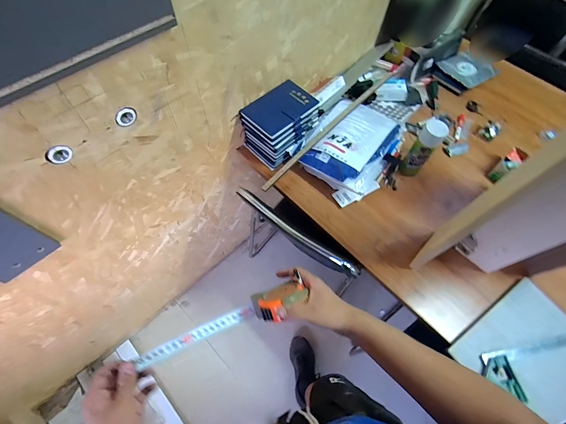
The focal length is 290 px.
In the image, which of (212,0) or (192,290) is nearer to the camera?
(212,0)

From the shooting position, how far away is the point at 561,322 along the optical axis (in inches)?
29.64

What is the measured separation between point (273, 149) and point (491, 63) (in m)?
1.00

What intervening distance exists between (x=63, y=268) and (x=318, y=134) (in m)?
0.83

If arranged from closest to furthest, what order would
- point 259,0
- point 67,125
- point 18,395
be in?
point 67,125 → point 259,0 → point 18,395

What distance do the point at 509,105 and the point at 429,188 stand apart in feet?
1.94

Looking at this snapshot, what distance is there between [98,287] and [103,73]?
0.71 m

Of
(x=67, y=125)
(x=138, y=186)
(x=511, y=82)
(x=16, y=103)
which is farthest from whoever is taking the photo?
(x=511, y=82)

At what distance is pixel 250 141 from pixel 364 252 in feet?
1.66

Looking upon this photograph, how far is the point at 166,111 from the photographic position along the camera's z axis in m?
0.69

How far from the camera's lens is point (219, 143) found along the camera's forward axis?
2.970 ft

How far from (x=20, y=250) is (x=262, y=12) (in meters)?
0.77

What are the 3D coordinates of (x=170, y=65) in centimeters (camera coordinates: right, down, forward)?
(-24.0, -31.3, 62.6)

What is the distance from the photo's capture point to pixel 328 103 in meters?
1.01

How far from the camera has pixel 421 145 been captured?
845mm

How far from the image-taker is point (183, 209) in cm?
100.4

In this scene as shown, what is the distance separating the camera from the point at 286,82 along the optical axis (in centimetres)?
93.1

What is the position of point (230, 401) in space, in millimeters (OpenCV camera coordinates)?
(-222, 800, 1236)

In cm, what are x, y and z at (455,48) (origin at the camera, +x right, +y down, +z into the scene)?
(67.7, -64.3, 115.1)

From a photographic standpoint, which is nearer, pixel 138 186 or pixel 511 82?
pixel 138 186

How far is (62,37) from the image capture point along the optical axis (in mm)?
656

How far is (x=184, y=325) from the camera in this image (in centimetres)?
141.0

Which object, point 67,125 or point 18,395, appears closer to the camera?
point 67,125
